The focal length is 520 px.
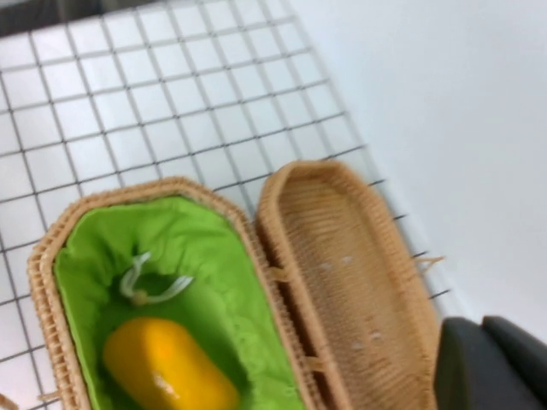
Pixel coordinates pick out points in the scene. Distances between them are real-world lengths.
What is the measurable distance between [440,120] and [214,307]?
0.291 metres

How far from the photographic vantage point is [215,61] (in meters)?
0.619

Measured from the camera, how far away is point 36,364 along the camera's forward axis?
0.445 metres

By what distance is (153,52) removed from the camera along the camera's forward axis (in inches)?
23.72

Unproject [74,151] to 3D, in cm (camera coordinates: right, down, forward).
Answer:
(-20.5, -6.7, 54.3)

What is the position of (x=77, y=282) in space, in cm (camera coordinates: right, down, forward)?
(-15.0, 5.1, 40.3)

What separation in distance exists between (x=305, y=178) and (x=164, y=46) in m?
0.233

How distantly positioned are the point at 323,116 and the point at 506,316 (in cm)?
29.9

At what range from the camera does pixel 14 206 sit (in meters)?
0.512

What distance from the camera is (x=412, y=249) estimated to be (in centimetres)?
58.7

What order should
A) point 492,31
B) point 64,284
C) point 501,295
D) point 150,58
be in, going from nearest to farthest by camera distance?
point 64,284 → point 492,31 → point 501,295 → point 150,58

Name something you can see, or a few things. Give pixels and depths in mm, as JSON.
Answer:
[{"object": "basket", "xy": [43, 283], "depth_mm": 381}]

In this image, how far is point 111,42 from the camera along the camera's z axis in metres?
0.595

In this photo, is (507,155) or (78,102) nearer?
(507,155)

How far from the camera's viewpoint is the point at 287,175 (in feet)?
1.681

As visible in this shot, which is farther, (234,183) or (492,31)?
(234,183)

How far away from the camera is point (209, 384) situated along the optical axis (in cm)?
41.3

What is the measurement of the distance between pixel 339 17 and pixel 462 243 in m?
0.294
